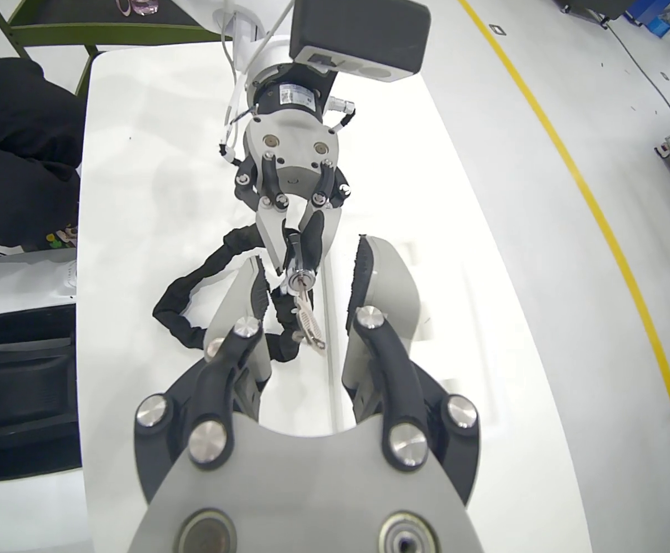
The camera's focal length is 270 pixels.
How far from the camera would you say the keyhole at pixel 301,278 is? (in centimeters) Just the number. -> 17.6
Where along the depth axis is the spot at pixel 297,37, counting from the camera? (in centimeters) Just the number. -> 11.5
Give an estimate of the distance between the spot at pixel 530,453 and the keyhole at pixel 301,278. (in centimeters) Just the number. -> 42.1
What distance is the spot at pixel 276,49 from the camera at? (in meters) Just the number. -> 0.198
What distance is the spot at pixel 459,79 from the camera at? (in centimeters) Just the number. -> 149.5
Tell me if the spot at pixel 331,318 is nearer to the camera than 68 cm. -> Yes.
